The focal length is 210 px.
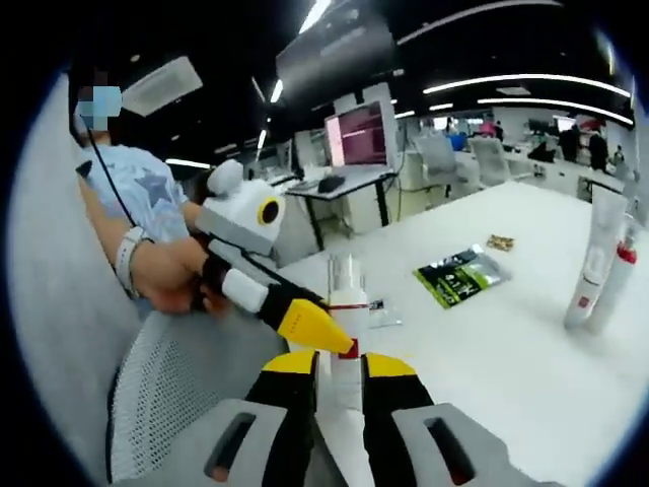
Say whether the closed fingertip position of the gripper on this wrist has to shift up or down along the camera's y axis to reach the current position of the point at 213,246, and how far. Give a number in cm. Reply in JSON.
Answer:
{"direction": "up", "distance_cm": 6.2}

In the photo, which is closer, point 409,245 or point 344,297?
point 344,297

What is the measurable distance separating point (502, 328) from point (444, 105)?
5.576m

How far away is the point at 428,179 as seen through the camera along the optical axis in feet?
7.451

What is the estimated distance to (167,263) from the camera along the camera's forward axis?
14.2 cm

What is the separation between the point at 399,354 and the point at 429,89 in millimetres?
5617

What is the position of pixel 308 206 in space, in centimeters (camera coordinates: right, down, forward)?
(-22.4, -36.5, 160.5)

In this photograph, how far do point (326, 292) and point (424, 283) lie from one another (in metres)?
0.173

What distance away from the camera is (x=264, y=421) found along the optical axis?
45 mm

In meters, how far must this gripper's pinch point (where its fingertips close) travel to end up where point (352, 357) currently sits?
0.015

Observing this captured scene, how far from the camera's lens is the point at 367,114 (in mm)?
586

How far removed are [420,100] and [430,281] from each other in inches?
215.48

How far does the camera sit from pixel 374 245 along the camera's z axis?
0.504m

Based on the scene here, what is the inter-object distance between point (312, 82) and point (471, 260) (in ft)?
2.551

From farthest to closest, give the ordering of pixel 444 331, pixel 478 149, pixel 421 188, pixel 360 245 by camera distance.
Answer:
pixel 421 188 → pixel 478 149 → pixel 360 245 → pixel 444 331

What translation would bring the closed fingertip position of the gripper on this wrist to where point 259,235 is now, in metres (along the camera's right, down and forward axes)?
(-0.084, -0.072, 0.060)

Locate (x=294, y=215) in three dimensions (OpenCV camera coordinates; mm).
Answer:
(-372, -330, 1789)

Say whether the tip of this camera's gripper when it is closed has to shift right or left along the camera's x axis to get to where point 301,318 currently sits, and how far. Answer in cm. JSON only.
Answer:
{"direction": "left", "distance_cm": 3.4}

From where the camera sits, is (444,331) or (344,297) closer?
(344,297)

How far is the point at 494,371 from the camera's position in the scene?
164 millimetres

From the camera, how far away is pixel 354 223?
2.081 meters

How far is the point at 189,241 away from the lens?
0.154 metres

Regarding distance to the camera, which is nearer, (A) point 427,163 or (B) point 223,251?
(B) point 223,251

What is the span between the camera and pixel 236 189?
17.3cm

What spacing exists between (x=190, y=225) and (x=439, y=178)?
263.5 cm

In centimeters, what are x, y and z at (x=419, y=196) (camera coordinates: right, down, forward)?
(125.3, -89.5, 307.3)

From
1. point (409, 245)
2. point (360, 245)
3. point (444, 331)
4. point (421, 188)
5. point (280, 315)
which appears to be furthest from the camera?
point (421, 188)
